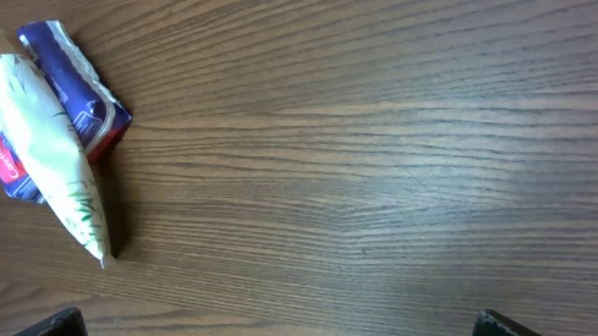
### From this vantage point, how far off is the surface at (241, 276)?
approximately 0.312 m

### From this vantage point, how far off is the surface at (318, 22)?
approximately 0.312 m

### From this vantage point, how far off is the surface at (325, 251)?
approximately 0.291 m

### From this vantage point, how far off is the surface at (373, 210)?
approximately 0.282 m

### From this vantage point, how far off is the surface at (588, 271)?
approximately 0.237 m

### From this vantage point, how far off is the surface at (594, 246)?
approximately 0.237 m

